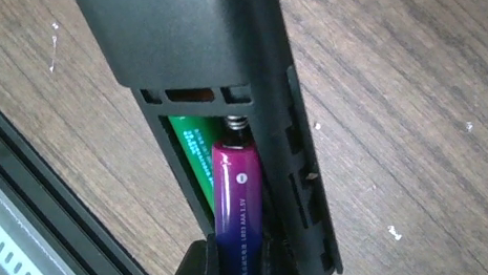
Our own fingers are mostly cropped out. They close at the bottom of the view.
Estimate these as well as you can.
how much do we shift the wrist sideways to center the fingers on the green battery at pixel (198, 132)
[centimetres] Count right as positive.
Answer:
-1.3
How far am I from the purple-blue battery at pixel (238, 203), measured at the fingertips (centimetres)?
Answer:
2.2
